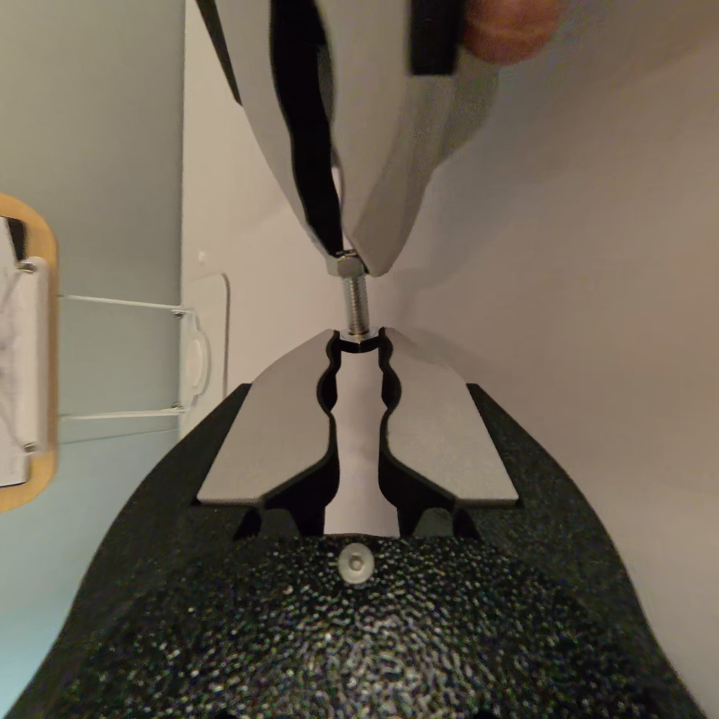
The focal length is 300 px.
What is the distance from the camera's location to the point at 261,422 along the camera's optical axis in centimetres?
8.2

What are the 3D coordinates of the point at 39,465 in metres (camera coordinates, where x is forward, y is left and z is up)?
(0.332, 0.353, -0.117)

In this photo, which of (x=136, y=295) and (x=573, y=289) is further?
(x=136, y=295)

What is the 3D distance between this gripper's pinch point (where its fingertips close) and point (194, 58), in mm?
582

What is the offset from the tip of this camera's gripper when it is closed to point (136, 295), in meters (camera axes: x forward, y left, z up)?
(0.311, 0.336, 0.087)

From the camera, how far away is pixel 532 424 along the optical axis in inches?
4.73

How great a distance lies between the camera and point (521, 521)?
61mm

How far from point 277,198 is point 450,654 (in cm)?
30.5

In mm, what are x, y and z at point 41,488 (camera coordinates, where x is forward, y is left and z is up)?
(335, 354, -143)

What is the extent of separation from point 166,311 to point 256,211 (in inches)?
11.23

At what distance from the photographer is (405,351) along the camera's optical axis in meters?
0.113

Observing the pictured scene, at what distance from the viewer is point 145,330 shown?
462 mm

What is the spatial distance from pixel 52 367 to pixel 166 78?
18.49 inches

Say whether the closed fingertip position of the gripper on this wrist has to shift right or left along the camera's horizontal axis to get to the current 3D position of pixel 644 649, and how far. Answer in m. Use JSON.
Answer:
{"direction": "right", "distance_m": 0.042}

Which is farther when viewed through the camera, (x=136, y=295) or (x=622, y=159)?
(x=136, y=295)

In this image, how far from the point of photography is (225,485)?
0.066m

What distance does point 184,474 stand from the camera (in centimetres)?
6.8

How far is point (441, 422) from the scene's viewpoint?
0.083 m

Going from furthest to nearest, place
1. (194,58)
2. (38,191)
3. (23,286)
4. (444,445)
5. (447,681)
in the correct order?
(194,58)
(38,191)
(23,286)
(444,445)
(447,681)

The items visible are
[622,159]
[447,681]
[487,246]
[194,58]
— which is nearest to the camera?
[447,681]

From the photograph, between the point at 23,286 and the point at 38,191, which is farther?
the point at 38,191

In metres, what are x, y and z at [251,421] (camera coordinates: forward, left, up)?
(0.083, 0.030, -0.017)

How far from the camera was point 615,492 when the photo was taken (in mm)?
101

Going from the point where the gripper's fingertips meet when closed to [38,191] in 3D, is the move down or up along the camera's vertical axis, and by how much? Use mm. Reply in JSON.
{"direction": "up", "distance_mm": 202}

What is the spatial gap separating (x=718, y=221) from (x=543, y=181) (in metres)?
0.054

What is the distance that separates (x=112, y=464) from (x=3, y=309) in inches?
9.62

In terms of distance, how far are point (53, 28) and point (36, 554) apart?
67.7cm
